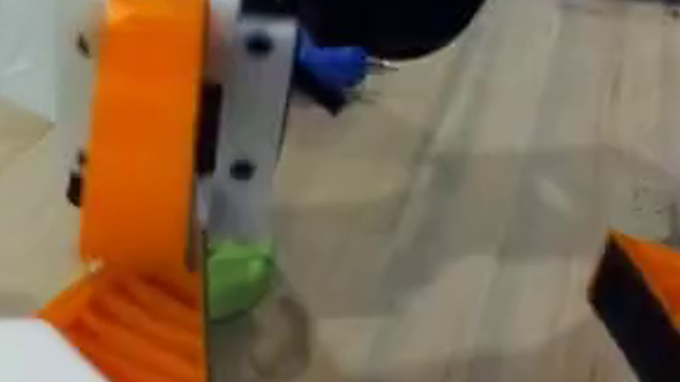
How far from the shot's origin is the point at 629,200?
54.6cm

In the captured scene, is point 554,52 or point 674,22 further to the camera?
point 674,22

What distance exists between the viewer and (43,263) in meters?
0.421

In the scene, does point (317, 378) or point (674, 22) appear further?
point (674, 22)

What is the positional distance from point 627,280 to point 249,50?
4.25 inches

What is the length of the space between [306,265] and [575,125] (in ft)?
0.839

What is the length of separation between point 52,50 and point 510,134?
0.396 m

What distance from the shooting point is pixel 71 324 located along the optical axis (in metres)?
0.163

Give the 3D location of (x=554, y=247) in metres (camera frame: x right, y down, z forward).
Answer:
(0.116, 0.031, 0.497)

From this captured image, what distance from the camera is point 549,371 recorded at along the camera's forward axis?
41.4 centimetres

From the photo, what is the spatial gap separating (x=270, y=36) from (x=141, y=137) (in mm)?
78

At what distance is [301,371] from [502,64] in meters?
0.372

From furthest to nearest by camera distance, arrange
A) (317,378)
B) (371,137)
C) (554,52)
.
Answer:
(554,52)
(371,137)
(317,378)

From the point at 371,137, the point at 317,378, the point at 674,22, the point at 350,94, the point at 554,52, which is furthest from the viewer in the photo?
the point at 674,22

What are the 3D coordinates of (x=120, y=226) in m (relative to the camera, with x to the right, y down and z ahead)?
(-0.041, 0.007, 0.157)

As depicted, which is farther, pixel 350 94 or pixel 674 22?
pixel 674 22

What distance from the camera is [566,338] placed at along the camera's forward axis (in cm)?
43.5

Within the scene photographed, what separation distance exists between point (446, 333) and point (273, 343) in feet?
0.279

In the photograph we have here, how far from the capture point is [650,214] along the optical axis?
53.7cm

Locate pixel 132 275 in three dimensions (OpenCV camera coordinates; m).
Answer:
(-0.040, 0.016, 0.162)

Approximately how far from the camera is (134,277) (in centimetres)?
16.2

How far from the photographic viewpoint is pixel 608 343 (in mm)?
435

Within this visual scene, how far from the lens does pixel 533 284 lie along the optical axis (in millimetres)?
466
